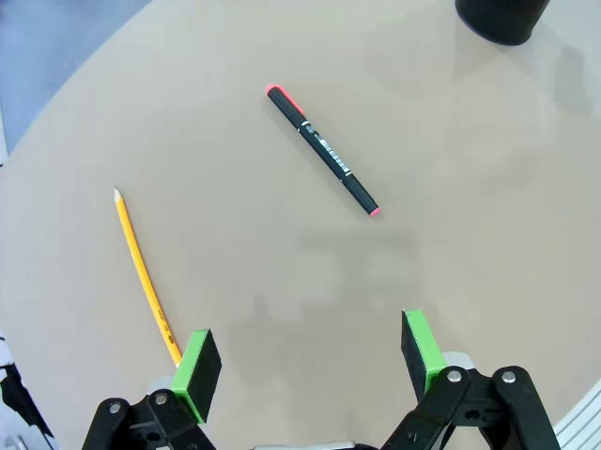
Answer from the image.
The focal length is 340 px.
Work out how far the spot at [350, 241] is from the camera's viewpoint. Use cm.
24.9 cm.

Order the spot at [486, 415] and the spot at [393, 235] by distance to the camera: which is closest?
The spot at [486, 415].

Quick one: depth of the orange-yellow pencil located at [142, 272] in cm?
27.0 cm.

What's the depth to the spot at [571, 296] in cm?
21.3 cm.

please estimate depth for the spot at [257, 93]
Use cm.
27.4 cm.

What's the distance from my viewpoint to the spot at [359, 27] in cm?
26.6 cm.

